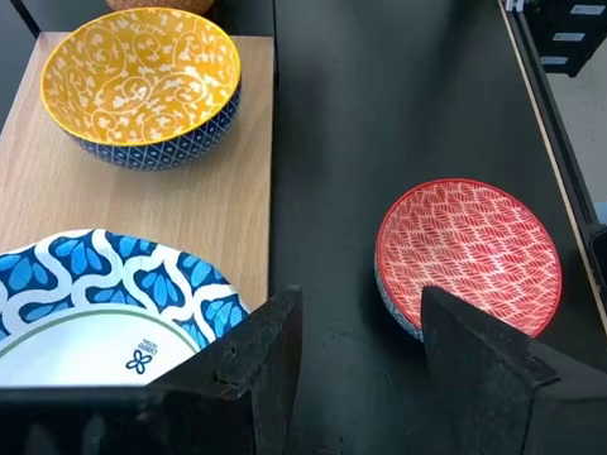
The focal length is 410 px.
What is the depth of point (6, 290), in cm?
19.4
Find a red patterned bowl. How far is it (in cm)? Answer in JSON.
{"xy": [464, 242], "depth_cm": 31.5}
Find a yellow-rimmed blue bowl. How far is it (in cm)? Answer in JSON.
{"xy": [141, 75], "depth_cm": 29.9}
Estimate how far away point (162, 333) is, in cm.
21.6
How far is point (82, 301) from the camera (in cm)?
21.3
